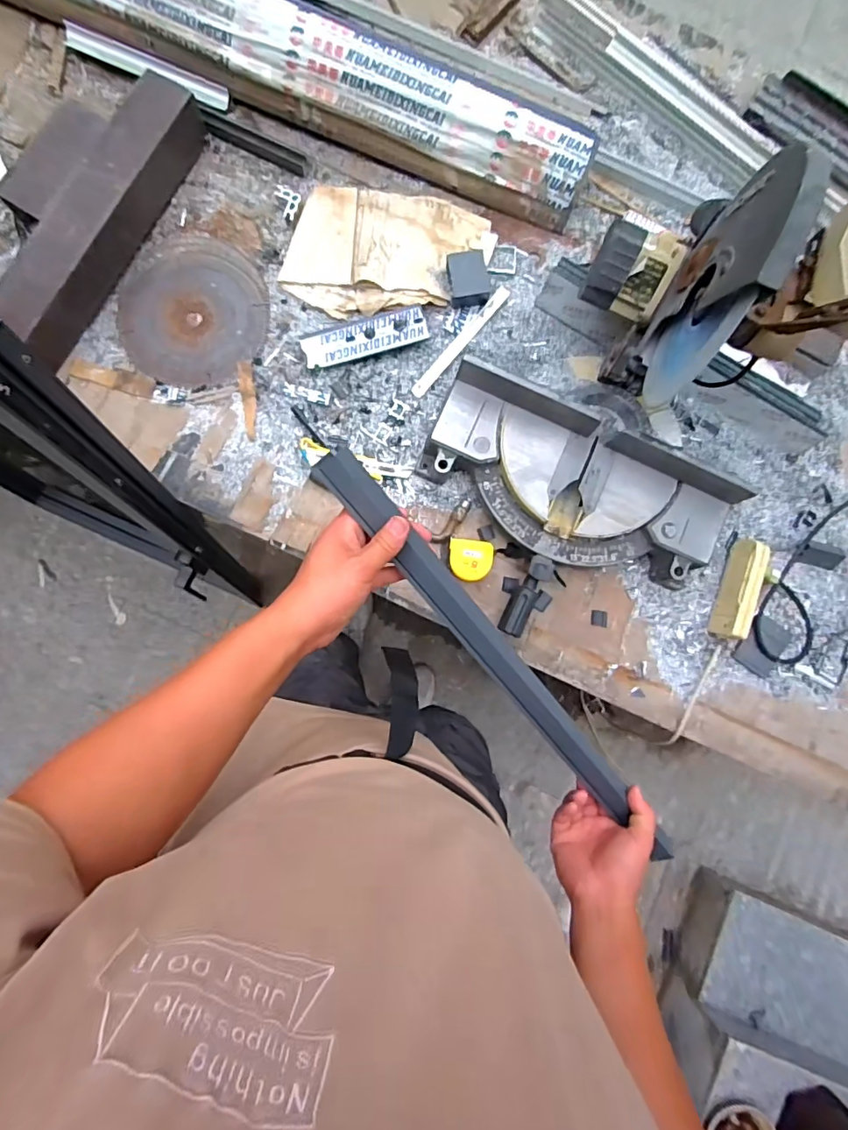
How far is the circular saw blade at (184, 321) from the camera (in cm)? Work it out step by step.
Opposite edges: (116, 312), (270, 312)
Actual span ≈ 25.8 cm
Apparent span = 270 - 116 = 154 px
Focal length ≈ 510 px
Depth = focal length × actual span / apparent span = 510 × 25.8 / 154 = 85.4 cm
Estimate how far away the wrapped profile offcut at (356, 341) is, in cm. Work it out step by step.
Opposite edges: (304, 354), (426, 320)
Actual span ≈ 21.1 cm
Apparent span = √((426 - 304)² + (354 - 320)²) = 127 px
Depth = focal length × actual span / apparent span = 510 × 21.1 / 127 = 84.7 cm
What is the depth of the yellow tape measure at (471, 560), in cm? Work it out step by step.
Opposite edges: (448, 559), (494, 559)
Actual span ≈ 7.3 cm
Apparent span = 494 - 448 = 46 px
Depth = focal length × actual span / apparent span = 510 × 7.3 / 46 = 80.9 cm
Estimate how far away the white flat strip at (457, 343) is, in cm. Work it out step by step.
Opposite edges: (506, 288), (413, 396)
Actual span ≈ 24.2 cm
Apparent span = √((506 - 413)² + (396 - 288)²) = 143 px
Depth = focal length × actual span / apparent span = 510 × 24.2 / 143 = 86.3 cm
